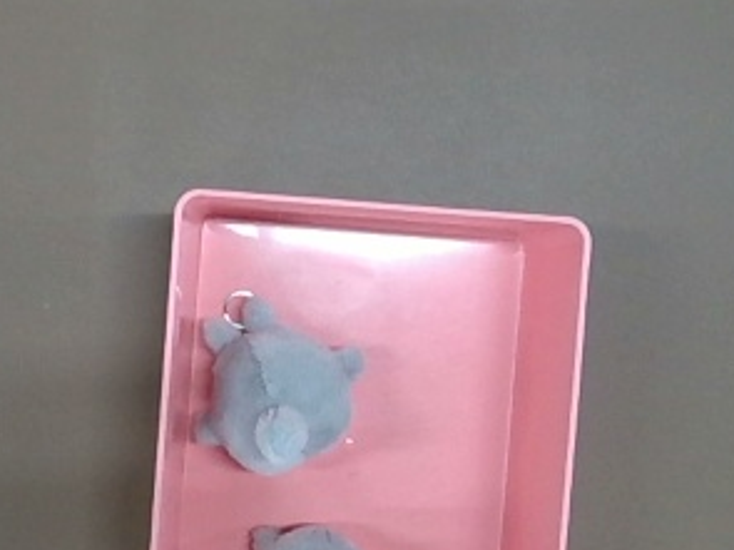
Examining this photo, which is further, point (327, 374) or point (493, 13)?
point (493, 13)

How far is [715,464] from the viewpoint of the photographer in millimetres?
688

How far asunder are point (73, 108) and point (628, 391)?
42.2 centimetres

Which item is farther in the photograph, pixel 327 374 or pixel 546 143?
pixel 546 143

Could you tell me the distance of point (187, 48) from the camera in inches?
25.09

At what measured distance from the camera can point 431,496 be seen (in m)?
0.668

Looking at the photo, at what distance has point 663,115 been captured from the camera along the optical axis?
2.216 feet

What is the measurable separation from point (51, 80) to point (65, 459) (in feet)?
0.842

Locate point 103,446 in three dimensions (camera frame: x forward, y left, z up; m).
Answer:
(0.640, 0.180, -0.117)

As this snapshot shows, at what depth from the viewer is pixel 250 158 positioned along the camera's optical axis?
2.116ft

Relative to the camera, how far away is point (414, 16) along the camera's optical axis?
2.146ft

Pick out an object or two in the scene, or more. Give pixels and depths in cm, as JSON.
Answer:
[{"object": "pink bin", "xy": [379, 207], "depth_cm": 56.7}]

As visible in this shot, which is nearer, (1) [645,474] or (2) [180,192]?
(2) [180,192]

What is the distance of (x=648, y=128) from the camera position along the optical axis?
67.5cm

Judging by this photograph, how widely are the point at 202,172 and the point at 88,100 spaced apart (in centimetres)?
9.1

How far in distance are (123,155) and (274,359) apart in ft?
0.577

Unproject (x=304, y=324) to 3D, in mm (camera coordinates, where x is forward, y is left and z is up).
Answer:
(654, 44, -34)

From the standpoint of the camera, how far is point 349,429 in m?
0.660
